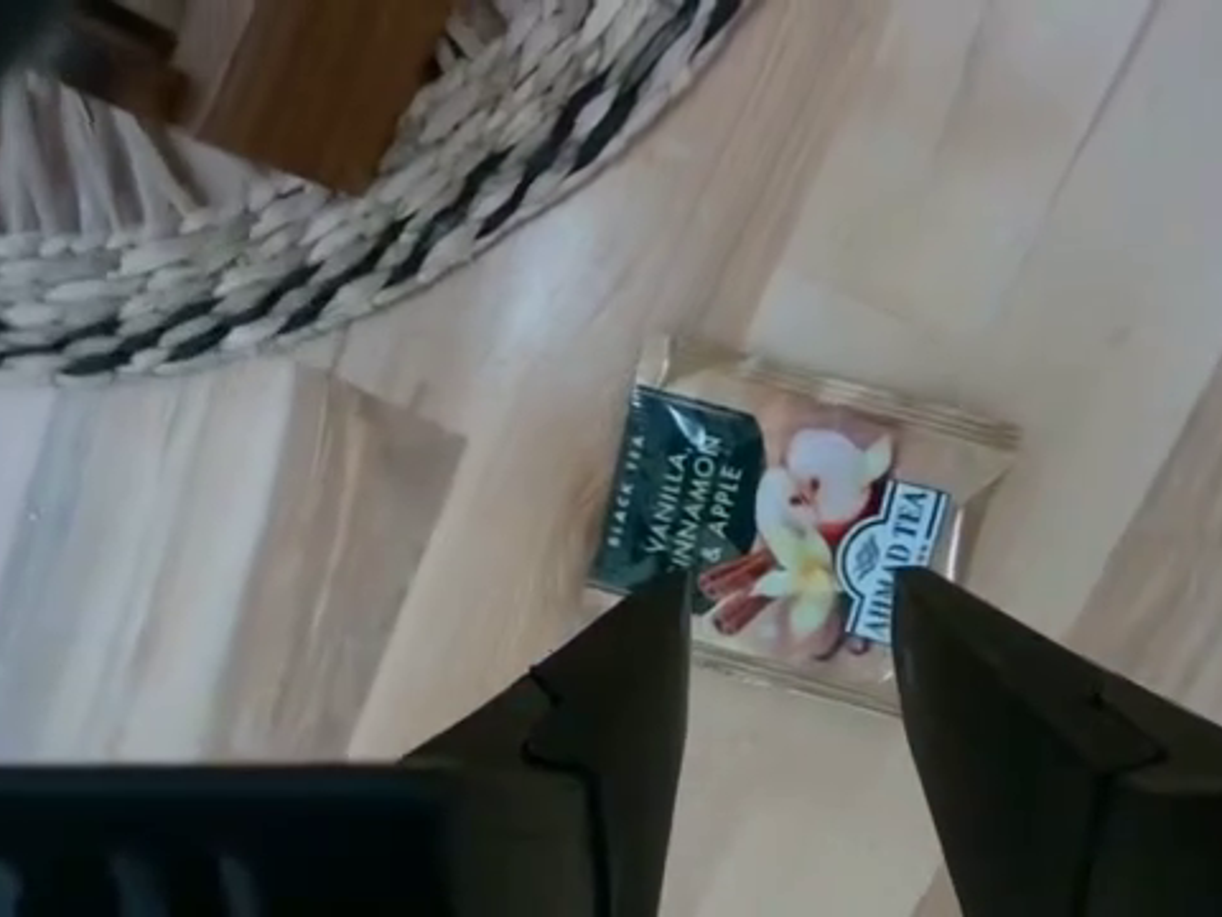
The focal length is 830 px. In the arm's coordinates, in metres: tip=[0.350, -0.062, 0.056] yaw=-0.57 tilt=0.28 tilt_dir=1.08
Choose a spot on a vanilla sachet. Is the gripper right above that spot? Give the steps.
Vanilla sachet: at (790, 531)
Where the gripper would land: (778, 538)
Offset right in the picture ≈ 0.003 m
Offset up in the picture ≈ 0.002 m
Picture right, in the arm's axes = (cos(yaw), sin(yaw)) = (cos(-0.57), sin(-0.57)) = (0.842, -0.540)
Picture up, in the arm's axes = (-sin(yaw), cos(yaw)) = (0.540, 0.842)
Move = offset right × picture right + offset up × picture up = 0.003 × (0.842, -0.540) + 0.002 × (0.540, 0.842) = (0.004, 0.000) m
Goal = tip + move = (0.350, -0.062) + (0.004, 0.000) = (0.354, -0.062) m
Length of the move = √(0.004² + 0.000²) = 0.004 m
Lined up (within 0.02 m)? 0.004 < 0.02, so yes
